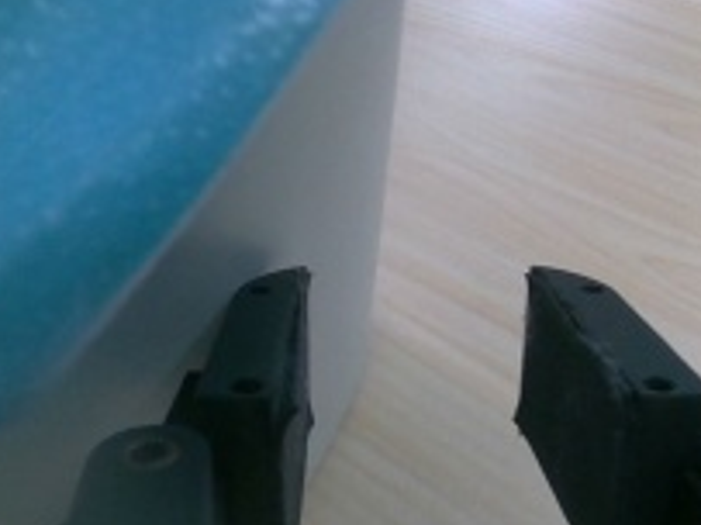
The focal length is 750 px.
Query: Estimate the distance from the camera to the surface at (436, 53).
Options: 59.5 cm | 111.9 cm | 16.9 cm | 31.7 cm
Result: 31.7 cm
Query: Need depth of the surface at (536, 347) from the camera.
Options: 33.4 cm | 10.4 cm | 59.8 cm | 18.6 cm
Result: 10.4 cm
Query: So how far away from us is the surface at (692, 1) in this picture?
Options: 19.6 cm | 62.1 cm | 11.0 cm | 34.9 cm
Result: 34.9 cm
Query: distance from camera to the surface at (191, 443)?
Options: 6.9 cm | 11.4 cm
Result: 6.9 cm
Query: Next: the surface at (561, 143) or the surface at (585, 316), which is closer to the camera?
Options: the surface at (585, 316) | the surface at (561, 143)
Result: the surface at (585, 316)
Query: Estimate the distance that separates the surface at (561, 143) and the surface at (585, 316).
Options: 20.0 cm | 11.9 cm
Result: 20.0 cm
